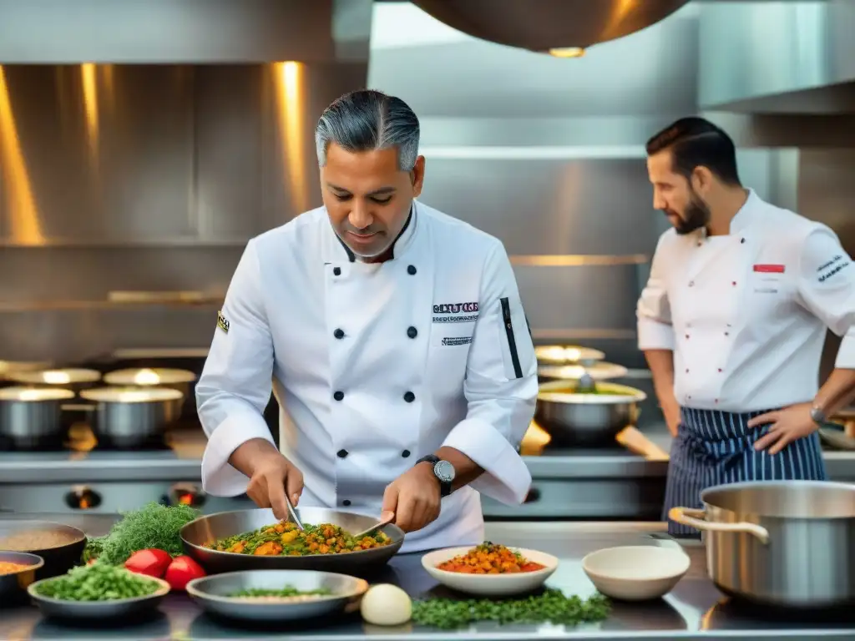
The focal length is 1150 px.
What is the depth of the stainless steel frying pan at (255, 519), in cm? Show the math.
Endpoints: (181, 539), (404, 539)
Actual size ≈ 38.2 cm
Apparent size = 404 - 181 = 223 px
Distance from the camera = focal length * actual size / apparent size = 1150 * 38.2 / 223 = 197.0 cm
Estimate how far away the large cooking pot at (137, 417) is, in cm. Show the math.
Endpoints: (79, 395), (183, 395)
Actual size ≈ 33.9 cm
Apparent size = 183 - 79 = 104 px
Distance from the camera = focal length * actual size / apparent size = 1150 * 33.9 / 104 = 374.9 cm
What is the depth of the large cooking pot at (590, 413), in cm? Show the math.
Endpoints: (534, 413), (638, 414)
Actual size ≈ 35.3 cm
Apparent size = sqrt((638 - 534)^2 + (414 - 413)^2) = 104 px
Distance from the camera = focal length * actual size / apparent size = 1150 * 35.3 / 104 = 390.3 cm
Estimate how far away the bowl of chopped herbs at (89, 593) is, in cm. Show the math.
Endpoints: (27, 590), (170, 590)
Actual size ≈ 21.8 cm
Apparent size = 170 - 27 = 143 px
Distance from the camera = focal length * actual size / apparent size = 1150 * 21.8 / 143 = 175.3 cm
